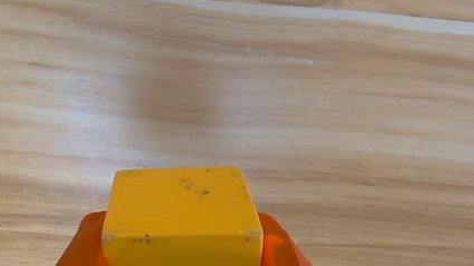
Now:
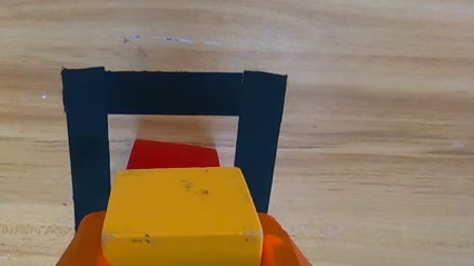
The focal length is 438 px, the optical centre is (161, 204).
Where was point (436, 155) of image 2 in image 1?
hidden
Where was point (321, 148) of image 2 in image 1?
[4, 227]
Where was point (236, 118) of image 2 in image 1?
out of view
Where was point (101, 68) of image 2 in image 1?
out of view
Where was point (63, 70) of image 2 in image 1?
out of view
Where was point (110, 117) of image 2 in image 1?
out of view
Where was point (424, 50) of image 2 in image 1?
[74, 150]
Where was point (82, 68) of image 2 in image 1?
out of view
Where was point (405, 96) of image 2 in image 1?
[67, 187]
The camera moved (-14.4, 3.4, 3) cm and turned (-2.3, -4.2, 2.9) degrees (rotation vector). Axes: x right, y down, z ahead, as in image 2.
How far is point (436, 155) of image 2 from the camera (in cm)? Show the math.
In image 1: hidden, so can't triangulate
Estimated depth ~ 21.0 cm
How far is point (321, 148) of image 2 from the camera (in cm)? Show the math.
In image 1: (4, 227)
Lens distortion: small
With the camera's turn undone = (4, 227) rotated by (2.3, 4.2, -2.9) degrees = (40, 216)
Parallax in x = 40 - 321 = -281 px
Pixels from centre = 40 - 161 = -121 px
Depth = (focal length * move right - pixels from centre * move ahead) / parallax = (438 * (-14.4) - (-121) * 3) / (-281) = (-6307.2 - (-363)) / (-281) = -5944.2 / (-281) = 21.2 cm
